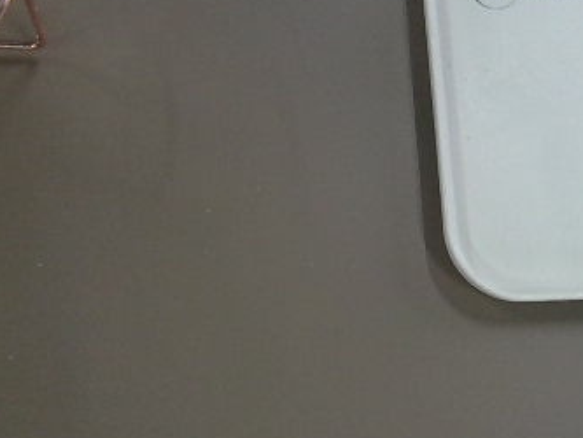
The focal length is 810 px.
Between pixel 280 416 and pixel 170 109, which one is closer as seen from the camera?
pixel 280 416

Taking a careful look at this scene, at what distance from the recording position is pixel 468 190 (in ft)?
1.28

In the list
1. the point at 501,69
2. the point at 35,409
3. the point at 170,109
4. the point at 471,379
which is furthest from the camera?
the point at 501,69

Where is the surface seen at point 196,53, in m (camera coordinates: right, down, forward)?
(-0.044, -0.078, 0.397)

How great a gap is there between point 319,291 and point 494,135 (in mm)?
121

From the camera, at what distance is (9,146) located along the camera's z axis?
0.37 meters

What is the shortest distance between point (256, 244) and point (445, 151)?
10.2 centimetres

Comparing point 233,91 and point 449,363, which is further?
point 233,91

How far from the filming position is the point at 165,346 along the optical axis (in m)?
0.35

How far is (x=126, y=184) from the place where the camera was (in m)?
0.37

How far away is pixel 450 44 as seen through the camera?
0.41m

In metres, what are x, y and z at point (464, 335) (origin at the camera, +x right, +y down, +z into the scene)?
(0.080, 0.054, 0.369)

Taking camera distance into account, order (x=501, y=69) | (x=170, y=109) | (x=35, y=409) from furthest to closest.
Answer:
(x=501, y=69), (x=170, y=109), (x=35, y=409)

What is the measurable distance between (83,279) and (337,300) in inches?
4.31

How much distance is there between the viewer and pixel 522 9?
0.42 m

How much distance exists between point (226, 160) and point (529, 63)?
0.544ft

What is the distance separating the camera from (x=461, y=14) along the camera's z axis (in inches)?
16.53

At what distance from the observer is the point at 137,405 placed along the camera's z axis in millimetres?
346

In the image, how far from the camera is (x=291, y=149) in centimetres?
38.8

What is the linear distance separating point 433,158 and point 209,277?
123 millimetres

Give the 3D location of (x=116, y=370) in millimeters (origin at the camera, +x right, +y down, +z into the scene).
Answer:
(-73, 63, 349)

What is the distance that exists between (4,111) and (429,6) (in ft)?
0.68

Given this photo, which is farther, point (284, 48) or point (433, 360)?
point (284, 48)
